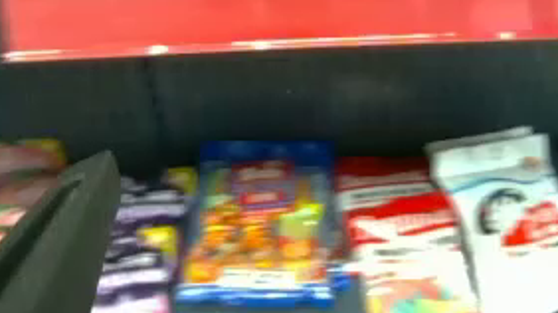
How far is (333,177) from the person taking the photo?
81.0 centimetres

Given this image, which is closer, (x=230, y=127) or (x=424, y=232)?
(x=424, y=232)

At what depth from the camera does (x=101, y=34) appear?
381mm

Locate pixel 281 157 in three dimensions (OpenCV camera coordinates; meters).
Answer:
(0.005, 0.003, 0.797)

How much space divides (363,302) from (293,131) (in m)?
0.257

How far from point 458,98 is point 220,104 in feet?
0.971

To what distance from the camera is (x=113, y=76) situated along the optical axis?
784 millimetres

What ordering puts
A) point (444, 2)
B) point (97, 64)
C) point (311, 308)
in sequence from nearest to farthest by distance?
1. point (444, 2)
2. point (311, 308)
3. point (97, 64)

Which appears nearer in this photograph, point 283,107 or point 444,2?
point 444,2

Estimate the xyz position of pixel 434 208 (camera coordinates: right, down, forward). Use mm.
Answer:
(174, 60, 712)

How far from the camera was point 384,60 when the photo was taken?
77.6cm

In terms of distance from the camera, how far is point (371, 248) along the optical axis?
0.692m

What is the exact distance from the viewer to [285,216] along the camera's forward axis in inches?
28.83

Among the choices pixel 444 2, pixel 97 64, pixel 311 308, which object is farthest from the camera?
pixel 97 64

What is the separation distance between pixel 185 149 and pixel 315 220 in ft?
0.723

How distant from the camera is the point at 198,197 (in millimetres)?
764

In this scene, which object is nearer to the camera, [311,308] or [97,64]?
[311,308]

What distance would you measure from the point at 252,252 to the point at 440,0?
1.303 ft

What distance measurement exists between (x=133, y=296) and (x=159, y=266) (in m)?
0.044

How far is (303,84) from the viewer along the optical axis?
0.794 metres

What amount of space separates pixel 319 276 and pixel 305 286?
1.9 cm

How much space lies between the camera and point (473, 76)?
791mm

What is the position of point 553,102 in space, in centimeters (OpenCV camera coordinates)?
(35.2, -6.9, 81.6)
